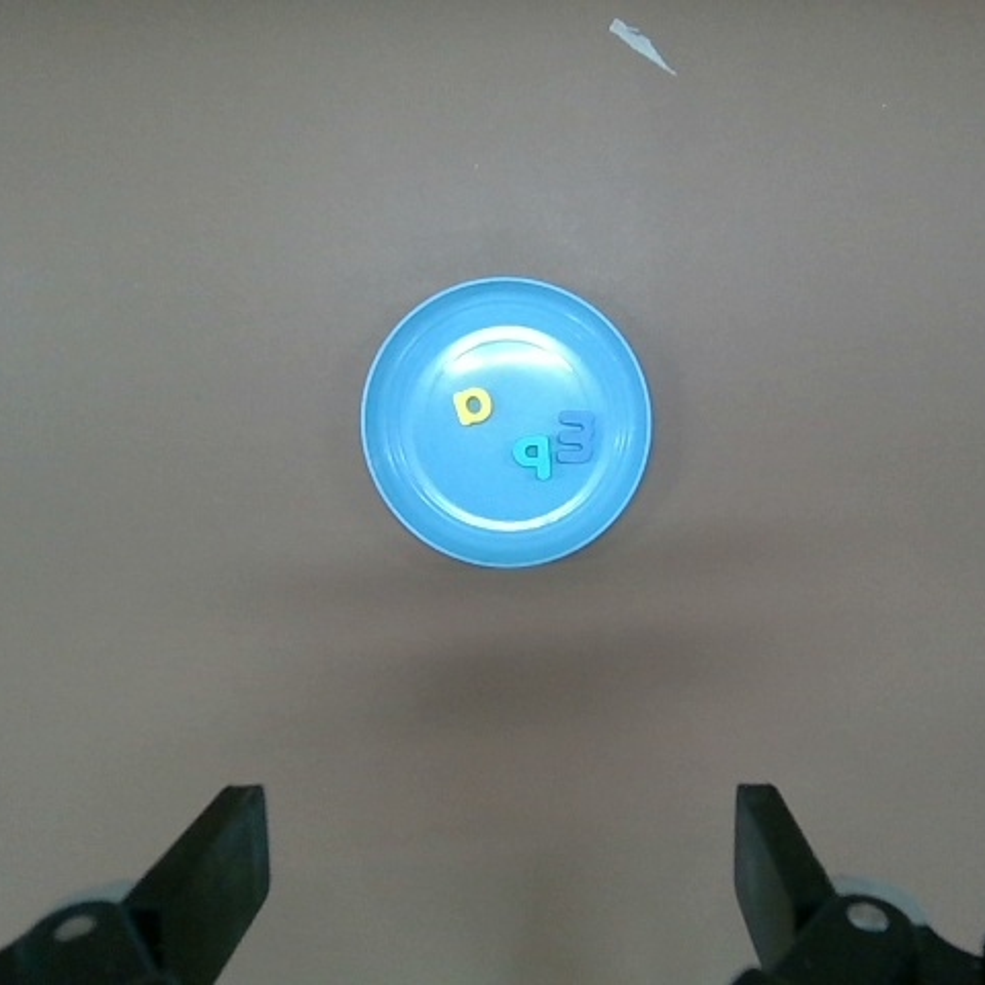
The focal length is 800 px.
[request] teleop here, will the blue plate fit between the pads at 5 inches open? (Y/N)
[reply] N
[request] From this vantage point, how far off is the blue plate (inches)?
[reply] 22.1 inches
